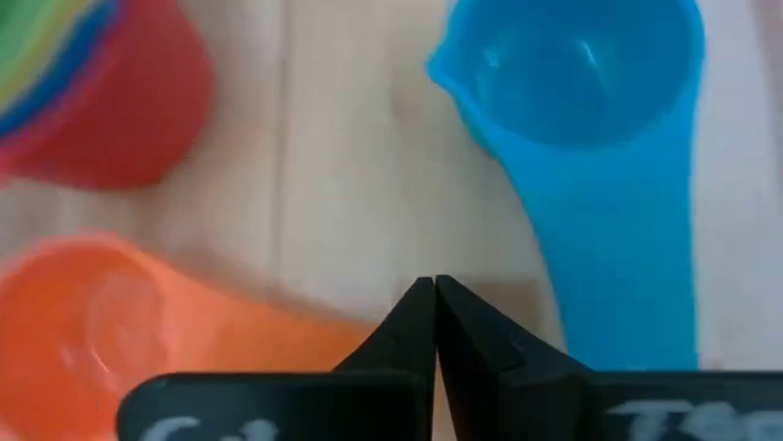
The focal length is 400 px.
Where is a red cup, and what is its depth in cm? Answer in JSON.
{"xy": [110, 136], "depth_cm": 11.2}
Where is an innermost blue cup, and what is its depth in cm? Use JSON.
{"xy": [569, 66], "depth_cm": 12.7}
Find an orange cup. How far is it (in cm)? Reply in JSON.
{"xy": [113, 322], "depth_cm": 13.4}
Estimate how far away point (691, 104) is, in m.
0.095
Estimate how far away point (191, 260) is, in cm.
14.1
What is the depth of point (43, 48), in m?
0.089
